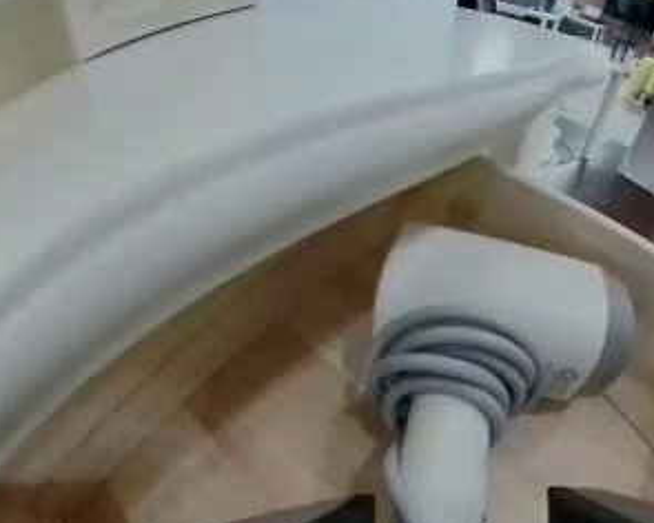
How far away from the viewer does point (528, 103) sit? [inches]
In this image, the depth of point (528, 103) is roughly 5.1 inches.
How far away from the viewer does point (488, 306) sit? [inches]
In this image, the depth of point (488, 306) is roughly 5.0 inches.
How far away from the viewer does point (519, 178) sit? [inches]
In this image, the depth of point (519, 178) is roughly 6.8 inches.
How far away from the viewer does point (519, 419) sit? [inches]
In this image, the depth of point (519, 419) is roughly 5.7 inches.
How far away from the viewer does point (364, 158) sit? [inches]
In this image, the depth of point (364, 158) is roughly 3.7 inches.
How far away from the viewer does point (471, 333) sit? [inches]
In this image, the depth of point (471, 333) is roughly 4.8 inches.
